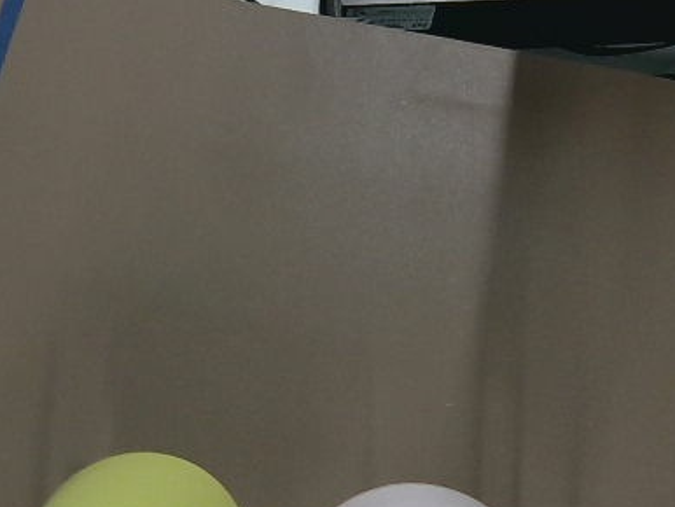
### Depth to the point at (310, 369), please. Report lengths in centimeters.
Approximately 37.1 cm

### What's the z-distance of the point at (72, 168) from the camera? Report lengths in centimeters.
Approximately 38.8 cm

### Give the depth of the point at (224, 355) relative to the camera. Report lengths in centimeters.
Approximately 37.2 cm

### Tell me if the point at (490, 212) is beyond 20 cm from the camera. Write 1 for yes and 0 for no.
1

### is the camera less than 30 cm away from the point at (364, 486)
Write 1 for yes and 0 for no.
0

